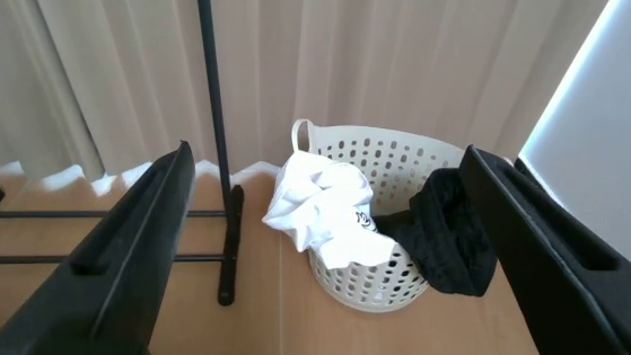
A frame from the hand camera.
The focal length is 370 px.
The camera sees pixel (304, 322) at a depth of 0.888 metres.
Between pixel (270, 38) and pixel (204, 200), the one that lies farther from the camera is pixel (204, 200).
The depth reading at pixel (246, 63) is 1.032 metres.
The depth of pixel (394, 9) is 0.941 metres.
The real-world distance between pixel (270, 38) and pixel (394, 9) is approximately 0.331 metres.
